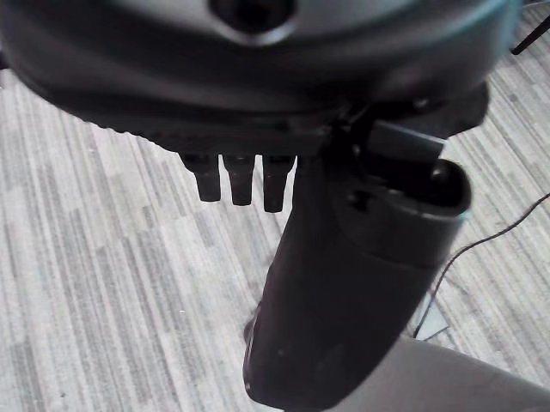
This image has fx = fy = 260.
What depth does the camera see pixel (x=291, y=166) at?

approximately 4.3 inches

What depth does the camera see pixel (x=50, y=165) at?

approximately 25.7 inches

What depth does the camera see pixel (x=7, y=118) at?

approximately 26.5 inches

What depth does the camera see pixel (x=516, y=209) at?

approximately 32.5 inches

What depth does the camera see pixel (x=292, y=93) at?

approximately 1.9 inches

